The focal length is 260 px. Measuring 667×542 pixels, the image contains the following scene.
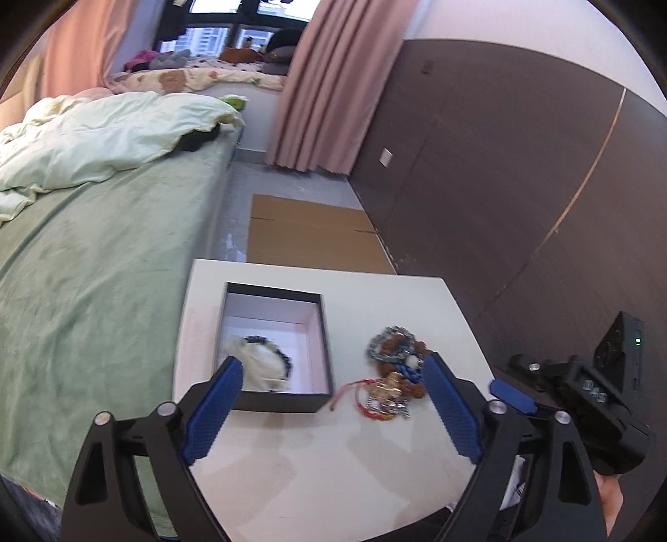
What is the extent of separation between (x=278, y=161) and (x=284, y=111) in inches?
13.75

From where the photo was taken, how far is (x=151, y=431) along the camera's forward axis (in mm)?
55

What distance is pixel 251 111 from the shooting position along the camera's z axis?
4.262ft

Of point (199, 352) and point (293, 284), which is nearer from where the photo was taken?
point (199, 352)

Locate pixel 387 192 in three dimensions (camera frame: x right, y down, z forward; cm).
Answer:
(29.4, -50.3, 130.1)

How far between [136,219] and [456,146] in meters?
1.065

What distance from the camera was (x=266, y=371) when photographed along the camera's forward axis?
0.232 metres

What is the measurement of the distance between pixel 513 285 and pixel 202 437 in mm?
812

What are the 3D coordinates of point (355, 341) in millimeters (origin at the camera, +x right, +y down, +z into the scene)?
(29, 72, 324)

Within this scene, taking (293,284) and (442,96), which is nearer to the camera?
(293,284)

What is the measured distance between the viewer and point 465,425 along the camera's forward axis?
0.227ft

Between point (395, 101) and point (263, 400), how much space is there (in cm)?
160.8

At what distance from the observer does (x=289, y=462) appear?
0.655 feet

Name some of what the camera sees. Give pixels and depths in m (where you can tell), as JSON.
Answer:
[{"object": "beaded bracelet", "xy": [284, 359]}, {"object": "pale pouch", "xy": [259, 365], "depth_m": 0.231}]

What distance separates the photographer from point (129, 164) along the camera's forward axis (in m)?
0.411

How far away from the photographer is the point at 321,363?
24.5 cm

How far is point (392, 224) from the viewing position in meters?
1.260

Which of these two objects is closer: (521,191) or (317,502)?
(317,502)
